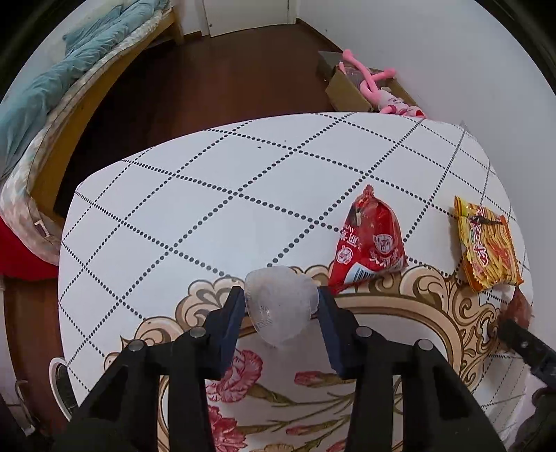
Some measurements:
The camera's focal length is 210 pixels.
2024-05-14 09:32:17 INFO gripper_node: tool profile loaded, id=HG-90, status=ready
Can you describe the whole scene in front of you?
Your two black gripper fingers are around a whitish, rounded object over a table with a white quilted and floral pattern. Crumpled red and yellow packets lie on the table, with another item near a dark gripper-like part at the right edge. Behind the table are a dark floor, a bed with a teal cover and a box with something pink in it.
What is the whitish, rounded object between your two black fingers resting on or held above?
The patterned tabletop
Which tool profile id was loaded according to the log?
HG-90
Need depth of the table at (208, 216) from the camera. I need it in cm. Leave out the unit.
14.9
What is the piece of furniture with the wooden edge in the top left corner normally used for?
Sleeping or resting
